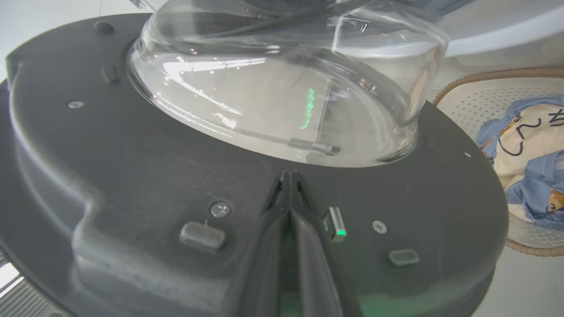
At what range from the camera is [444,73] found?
414 mm

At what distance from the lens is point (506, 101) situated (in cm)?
35.6

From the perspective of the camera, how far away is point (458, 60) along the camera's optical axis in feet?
1.082

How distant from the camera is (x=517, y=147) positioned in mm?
306

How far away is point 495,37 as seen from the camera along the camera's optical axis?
245 mm

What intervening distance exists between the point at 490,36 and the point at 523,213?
26.6cm

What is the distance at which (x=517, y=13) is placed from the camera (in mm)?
205

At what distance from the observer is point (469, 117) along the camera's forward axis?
1.341ft

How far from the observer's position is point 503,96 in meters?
0.349

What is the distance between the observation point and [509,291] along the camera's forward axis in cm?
33.9

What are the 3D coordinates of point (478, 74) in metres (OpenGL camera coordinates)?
(0.323, 0.133, -0.343)

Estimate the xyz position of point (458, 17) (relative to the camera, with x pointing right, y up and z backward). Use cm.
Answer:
(21.0, 16.4, -24.7)

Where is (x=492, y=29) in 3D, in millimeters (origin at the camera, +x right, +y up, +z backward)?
(249, 148, -241)
